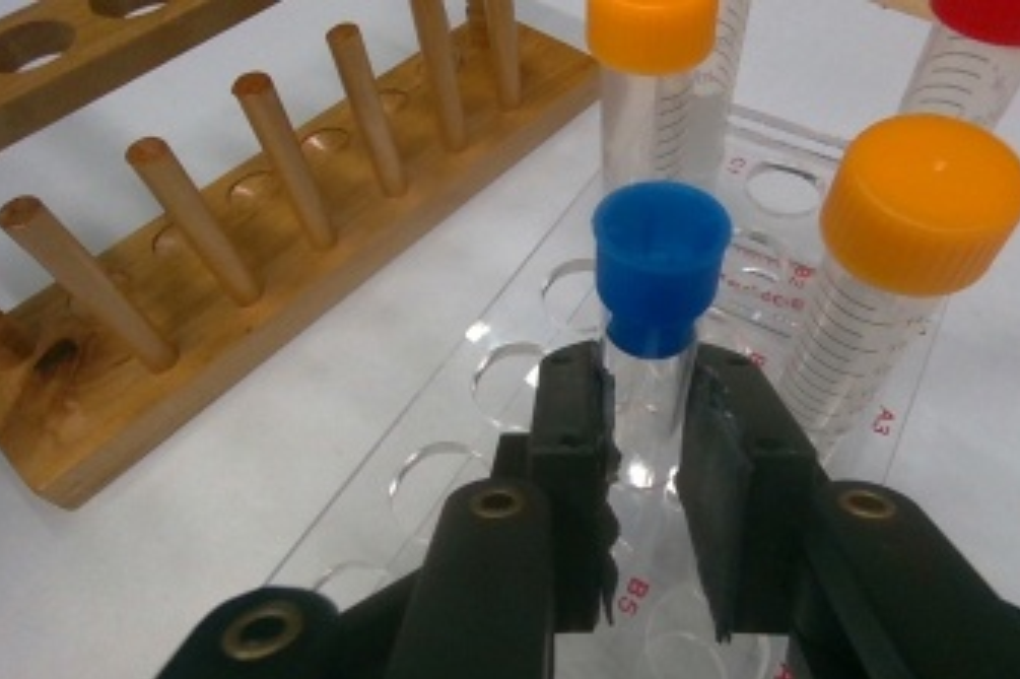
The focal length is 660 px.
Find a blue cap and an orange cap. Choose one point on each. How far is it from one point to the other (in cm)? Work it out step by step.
Blue cap: pixel (662, 223), depth ~ 6.6 cm
Orange cap: pixel (930, 190), depth ~ 7.4 cm
Offset across the image ~ 3.2 cm
Depth offset = 7.4 - 6.6 = 0.8 cm
Distance = sqrt(offset across the image**2 + depth offset**2) = sqrt(3.2**2 + 0.8**2) = 3.3 cm
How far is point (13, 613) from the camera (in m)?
0.171
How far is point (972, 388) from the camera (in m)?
0.197
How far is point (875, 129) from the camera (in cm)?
8.0
